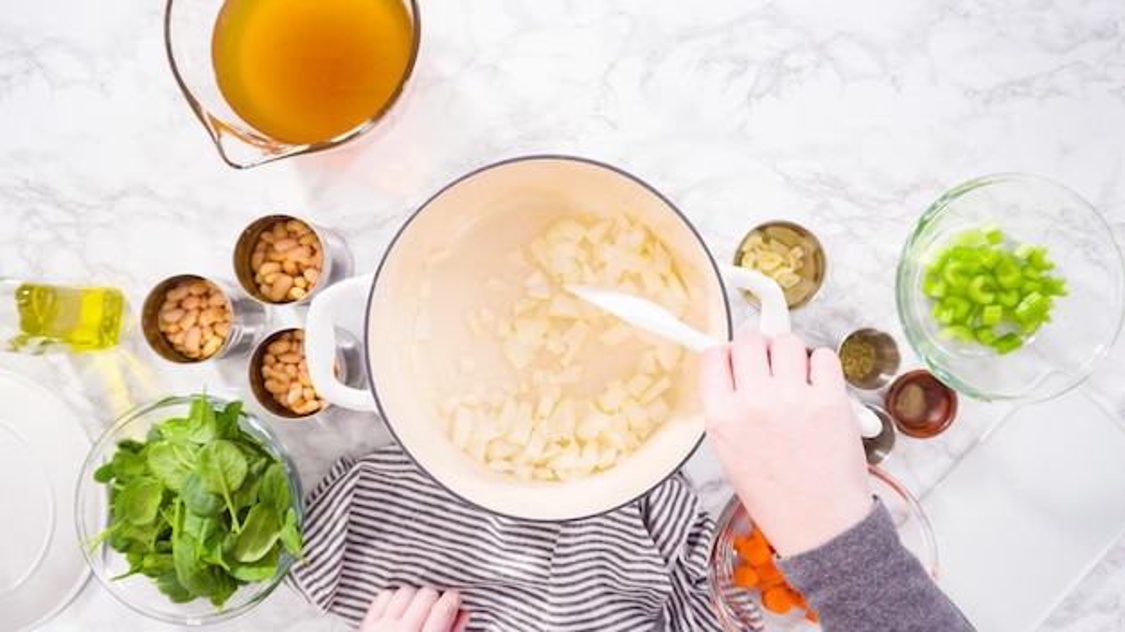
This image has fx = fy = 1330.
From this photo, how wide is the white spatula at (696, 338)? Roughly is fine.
2 inches.

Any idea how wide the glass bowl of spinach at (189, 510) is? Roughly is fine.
6 inches.

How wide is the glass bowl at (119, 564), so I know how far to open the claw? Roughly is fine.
7 inches.

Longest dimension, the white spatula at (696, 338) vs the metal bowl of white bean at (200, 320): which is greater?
The white spatula.

